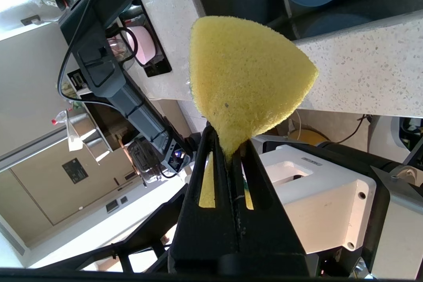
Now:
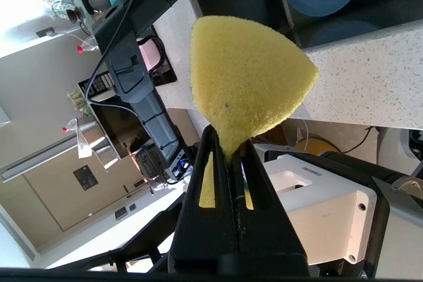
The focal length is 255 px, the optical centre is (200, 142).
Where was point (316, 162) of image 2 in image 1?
[316, 152]
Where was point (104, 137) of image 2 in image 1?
[96, 129]
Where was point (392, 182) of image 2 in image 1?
[389, 171]
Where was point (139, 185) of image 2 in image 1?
[130, 177]
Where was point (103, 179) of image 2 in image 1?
[93, 172]
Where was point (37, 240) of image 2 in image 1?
[26, 234]
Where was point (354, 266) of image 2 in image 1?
[352, 253]
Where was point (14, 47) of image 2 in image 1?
out of view
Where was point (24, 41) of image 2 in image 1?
[8, 29]
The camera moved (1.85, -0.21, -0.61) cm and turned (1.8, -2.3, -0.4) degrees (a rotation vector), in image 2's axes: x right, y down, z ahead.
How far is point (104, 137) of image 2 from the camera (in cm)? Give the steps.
In image 1: (96, 129)
Lens distortion: small
With the camera's turn undone = (96, 129) rotated by (-1.8, 2.3, 0.4) degrees = (108, 136)
Parallax in x = 108 - 104 = 4 px, too small to triangulate
Estimated depth ~ 153.3 cm
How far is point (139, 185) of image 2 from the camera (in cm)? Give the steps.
In image 1: (130, 177)
Lens distortion: small
With the camera's turn undone = (130, 177) rotated by (-1.8, 2.3, 0.4) degrees = (140, 184)
Parallax in x = 140 - 139 = 1 px, too small to triangulate
Estimated depth ~ 438.5 cm
